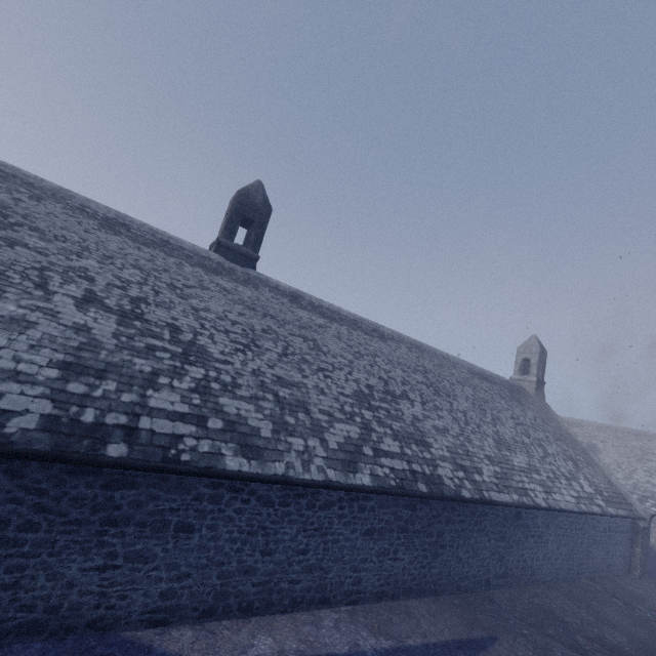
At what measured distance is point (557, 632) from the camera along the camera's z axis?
31.3 feet

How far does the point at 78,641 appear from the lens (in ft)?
17.7

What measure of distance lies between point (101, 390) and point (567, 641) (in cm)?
1381

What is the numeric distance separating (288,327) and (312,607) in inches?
324

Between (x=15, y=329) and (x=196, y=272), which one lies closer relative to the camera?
(x=15, y=329)

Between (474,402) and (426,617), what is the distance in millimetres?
10112

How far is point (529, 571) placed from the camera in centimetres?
1236

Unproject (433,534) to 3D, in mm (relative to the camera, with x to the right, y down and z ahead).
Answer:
(3146, 6184, 9820)

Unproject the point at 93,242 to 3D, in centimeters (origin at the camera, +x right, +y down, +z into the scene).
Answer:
(-700, -256, 980)

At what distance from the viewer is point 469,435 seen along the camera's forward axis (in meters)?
13.7

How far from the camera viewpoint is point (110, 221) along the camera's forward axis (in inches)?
437

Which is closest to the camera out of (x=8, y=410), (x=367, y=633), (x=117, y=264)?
(x=8, y=410)

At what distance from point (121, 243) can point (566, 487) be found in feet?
68.6

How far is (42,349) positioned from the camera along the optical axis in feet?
21.0

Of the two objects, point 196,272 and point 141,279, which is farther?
point 196,272

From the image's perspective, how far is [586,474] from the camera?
1798 cm

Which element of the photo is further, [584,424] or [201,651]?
[584,424]

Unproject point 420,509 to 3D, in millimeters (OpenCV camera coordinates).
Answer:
(2713, 5322, 9594)

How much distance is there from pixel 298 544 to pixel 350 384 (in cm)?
527

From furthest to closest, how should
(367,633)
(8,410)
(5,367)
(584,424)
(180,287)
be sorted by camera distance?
(584,424) > (180,287) > (367,633) > (5,367) > (8,410)

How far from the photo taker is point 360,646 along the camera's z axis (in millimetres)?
6953

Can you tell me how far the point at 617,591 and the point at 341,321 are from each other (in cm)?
1662

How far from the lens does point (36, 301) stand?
7098 mm
